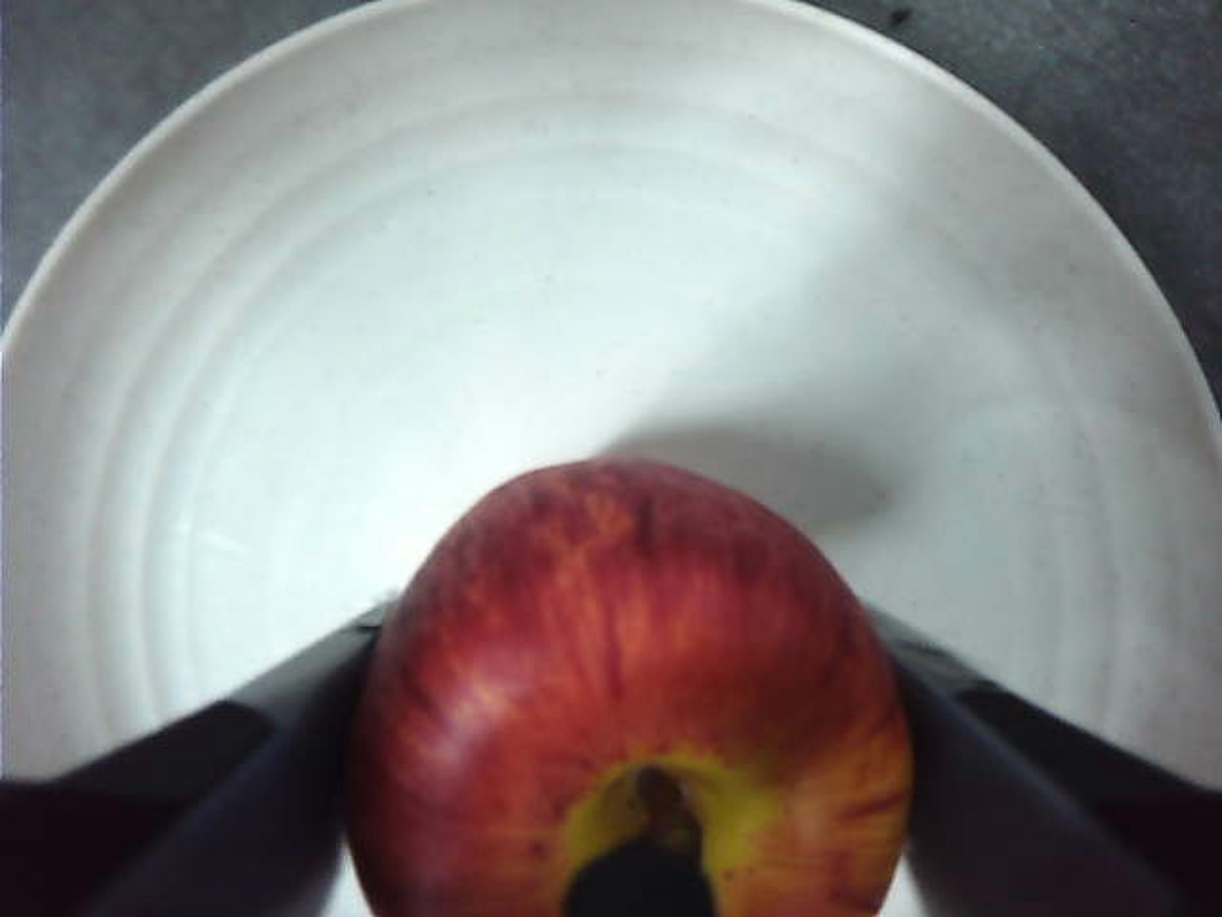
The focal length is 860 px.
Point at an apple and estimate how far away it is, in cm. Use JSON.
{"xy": [621, 658], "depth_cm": 8.3}
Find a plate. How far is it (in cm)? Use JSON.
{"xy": [455, 247], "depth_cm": 14.5}
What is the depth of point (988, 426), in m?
0.137
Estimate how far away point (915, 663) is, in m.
0.109
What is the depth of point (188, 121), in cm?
13.0
